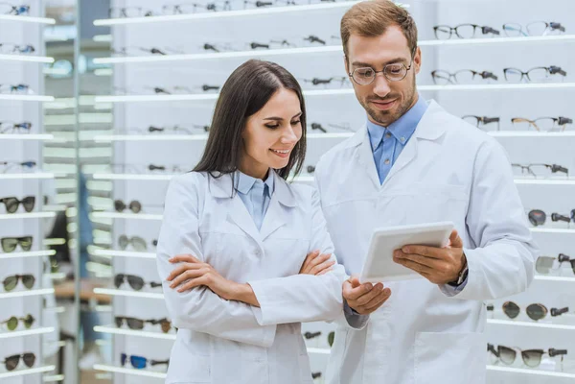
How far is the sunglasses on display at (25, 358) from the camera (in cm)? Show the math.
Opposite edges: (3, 363), (36, 358)
Physical size ≈ 20.3 cm
Size in pixels = √((36 - 3)² + (363 - 358)²) = 33 px
Focal length ≈ 820 px
Distance = focal length × physical size / size in pixels = 820 × 20.3 / 33 = 504.4 cm
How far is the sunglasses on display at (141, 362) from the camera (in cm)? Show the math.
Opposite edges: (120, 359), (167, 365)
Physical size ≈ 31.0 cm
Size in pixels = √((167 - 120)² + (365 - 359)²) = 47 px
Distance = focal length × physical size / size in pixels = 820 × 31.0 / 47 = 540.9 cm
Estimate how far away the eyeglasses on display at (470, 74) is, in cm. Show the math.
Opposite edges: (431, 76), (497, 76)
Physical size ≈ 38.2 cm
Size in pixels = 497 - 431 = 66 px
Distance = focal length × physical size / size in pixels = 820 × 38.2 / 66 = 474.6 cm
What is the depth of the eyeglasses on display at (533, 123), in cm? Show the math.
Opposite edges: (512, 123), (572, 122)
Physical size ≈ 33.3 cm
Size in pixels = √((572 - 512)² + (123 - 122)²) = 60 px
Distance = focal length × physical size / size in pixels = 820 × 33.3 / 60 = 455.1 cm
